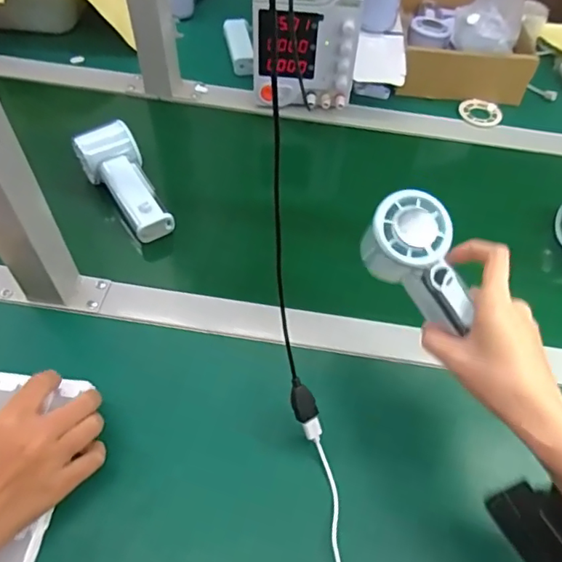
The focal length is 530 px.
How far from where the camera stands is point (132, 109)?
874 mm

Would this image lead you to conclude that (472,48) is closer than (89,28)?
Yes

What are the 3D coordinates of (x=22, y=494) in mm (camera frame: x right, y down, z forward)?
(-177, 147, 371)

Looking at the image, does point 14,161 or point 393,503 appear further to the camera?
point 393,503

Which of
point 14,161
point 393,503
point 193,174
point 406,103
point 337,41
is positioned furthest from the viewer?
point 193,174

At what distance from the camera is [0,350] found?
0.496 m

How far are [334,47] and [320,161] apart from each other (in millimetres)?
171

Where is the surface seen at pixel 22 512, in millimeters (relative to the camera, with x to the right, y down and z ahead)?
(-178, 159, 371)

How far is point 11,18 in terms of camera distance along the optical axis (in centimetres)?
76.5

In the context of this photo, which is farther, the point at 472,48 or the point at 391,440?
the point at 472,48

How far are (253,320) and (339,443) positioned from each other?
7.91 inches

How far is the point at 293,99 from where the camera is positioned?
0.715m

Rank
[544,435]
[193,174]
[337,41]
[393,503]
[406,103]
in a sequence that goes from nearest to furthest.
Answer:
[544,435] < [393,503] < [337,41] < [406,103] < [193,174]

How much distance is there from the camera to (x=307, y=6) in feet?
1.994

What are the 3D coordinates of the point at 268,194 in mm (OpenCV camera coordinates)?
(-19, -134, 827)

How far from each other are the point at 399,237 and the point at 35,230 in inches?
11.65

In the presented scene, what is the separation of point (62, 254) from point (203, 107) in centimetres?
34.6

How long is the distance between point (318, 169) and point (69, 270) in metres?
0.406

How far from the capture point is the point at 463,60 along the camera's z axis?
2.268 ft

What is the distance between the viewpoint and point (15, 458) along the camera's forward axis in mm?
371

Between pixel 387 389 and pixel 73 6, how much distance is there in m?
0.707

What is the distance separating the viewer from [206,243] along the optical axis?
3.105 feet

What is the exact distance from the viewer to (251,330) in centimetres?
50.0
